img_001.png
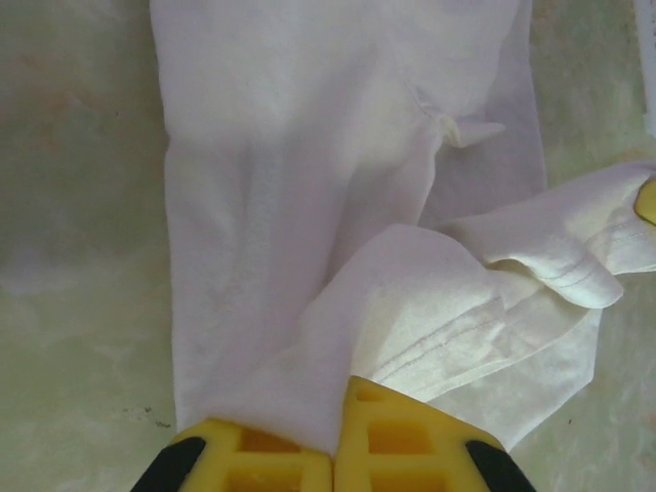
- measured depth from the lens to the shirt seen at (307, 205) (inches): 6.5
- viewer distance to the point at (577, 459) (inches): 11.9
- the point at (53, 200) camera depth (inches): 5.0
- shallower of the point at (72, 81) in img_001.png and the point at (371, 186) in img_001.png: point at (72, 81) in img_001.png
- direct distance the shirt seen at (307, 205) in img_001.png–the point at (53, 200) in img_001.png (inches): 3.5
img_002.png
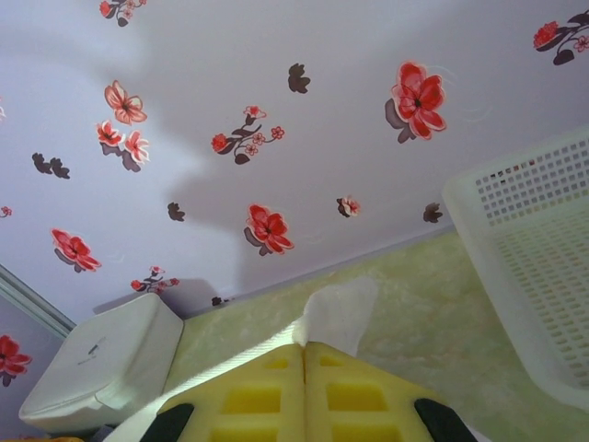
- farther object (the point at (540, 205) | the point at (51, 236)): point at (51, 236)
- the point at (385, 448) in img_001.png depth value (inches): 2.8
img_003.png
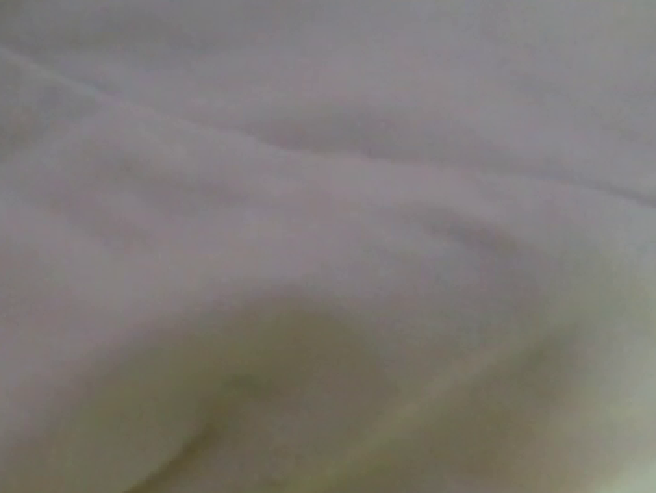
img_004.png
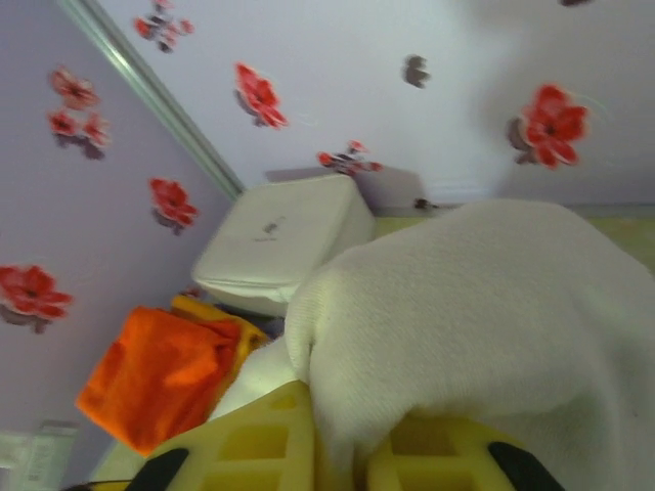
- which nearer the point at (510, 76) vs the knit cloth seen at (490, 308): knit cloth seen at (490, 308)
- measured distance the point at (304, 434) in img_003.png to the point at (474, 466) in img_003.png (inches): 1.2
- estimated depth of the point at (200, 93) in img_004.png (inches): 27.0
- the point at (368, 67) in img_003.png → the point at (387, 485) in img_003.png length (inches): 2.4
